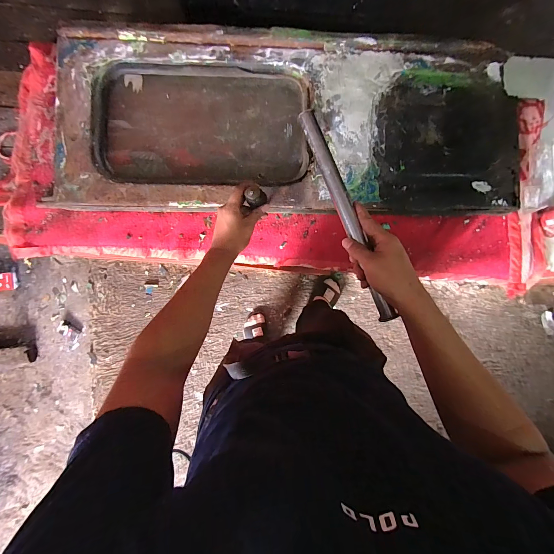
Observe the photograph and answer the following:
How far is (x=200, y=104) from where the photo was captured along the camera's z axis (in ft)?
2.01

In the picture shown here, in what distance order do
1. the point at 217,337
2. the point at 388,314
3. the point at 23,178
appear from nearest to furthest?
the point at 388,314, the point at 23,178, the point at 217,337

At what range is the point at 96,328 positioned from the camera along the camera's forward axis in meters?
1.27

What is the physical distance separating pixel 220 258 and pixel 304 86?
0.43m

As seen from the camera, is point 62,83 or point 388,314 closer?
point 388,314

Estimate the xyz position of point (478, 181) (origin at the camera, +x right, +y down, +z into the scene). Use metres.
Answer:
(0.440, -0.213, 0.640)

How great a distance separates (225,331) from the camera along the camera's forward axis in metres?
1.32

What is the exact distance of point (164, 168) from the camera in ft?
1.99

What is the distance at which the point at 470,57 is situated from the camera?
0.63 meters

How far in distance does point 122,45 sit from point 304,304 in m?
1.09

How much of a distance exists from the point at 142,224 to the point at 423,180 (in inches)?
24.78

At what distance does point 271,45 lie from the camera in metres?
0.59

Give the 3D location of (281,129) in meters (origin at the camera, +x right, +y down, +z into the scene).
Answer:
(0.009, -0.329, 0.627)

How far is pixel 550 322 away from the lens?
143.8 cm

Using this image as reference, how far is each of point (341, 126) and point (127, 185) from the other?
473 millimetres

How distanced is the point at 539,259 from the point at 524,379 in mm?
1013

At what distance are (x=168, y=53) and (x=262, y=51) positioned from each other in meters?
0.20

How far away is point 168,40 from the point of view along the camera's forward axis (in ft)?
1.90

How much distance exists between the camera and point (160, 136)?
23.91 inches

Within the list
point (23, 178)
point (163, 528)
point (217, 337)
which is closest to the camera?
point (163, 528)

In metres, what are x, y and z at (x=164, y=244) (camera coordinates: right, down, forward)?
(-0.262, -0.079, 0.661)

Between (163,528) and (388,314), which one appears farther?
(388,314)
